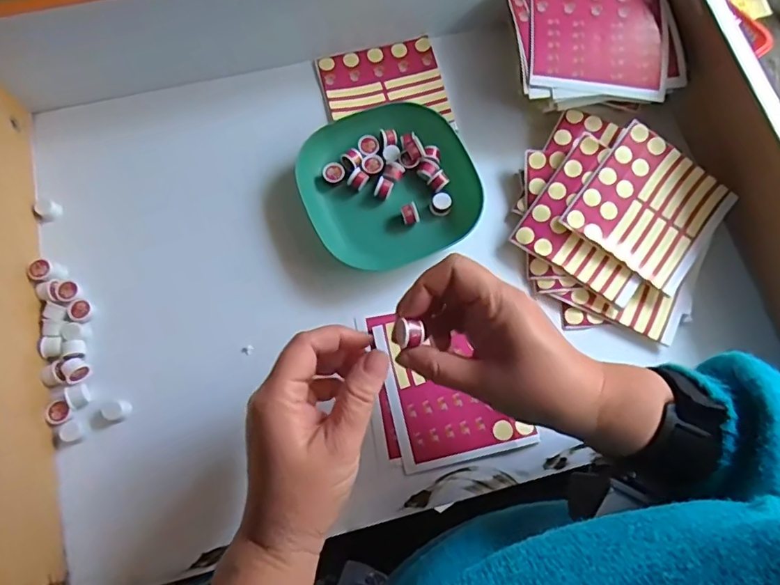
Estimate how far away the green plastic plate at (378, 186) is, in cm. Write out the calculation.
Endpoints: (308, 218), (468, 153)
True span ~ 14.3 cm
Span in pixels = sqrt((468 - 308)**2 + (218 - 153)**2) = 173 px
Focal length ~ 510 px
Depth = focal length * true span / span in pixels = 510 * 14.3 / 173 = 42.2 cm
